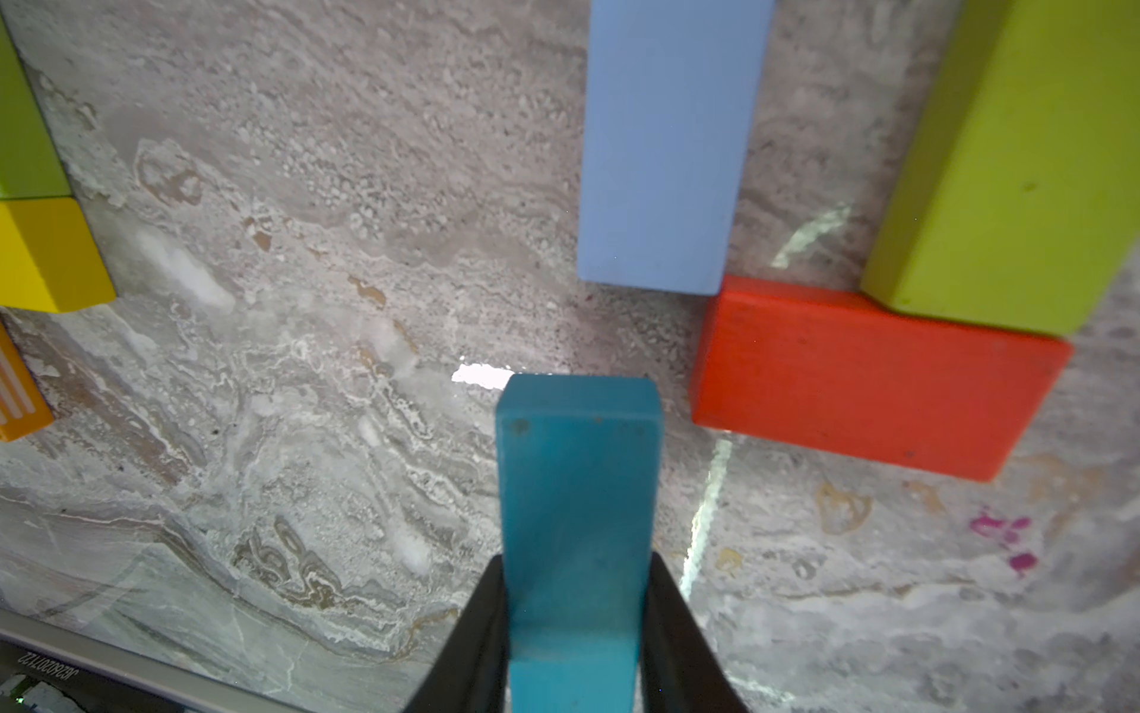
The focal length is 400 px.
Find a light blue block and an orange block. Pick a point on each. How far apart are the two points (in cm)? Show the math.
Light blue block: pixel (576, 426), depth: about 6.9 cm
Orange block: pixel (825, 372), depth: about 7.9 cm
Gap in the image plane: about 5.0 cm
Depth gap = 7.9 - 6.9 = 1.0 cm
Total distance = sqrt(gap in the image plane^2 + depth gap^2) = sqrt(5.0^2 + 1.0^2) = 5.1 cm
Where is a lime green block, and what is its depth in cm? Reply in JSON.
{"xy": [1011, 224], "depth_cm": 6.4}
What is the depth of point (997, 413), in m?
0.076
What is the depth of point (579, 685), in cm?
9.1
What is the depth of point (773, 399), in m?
0.084
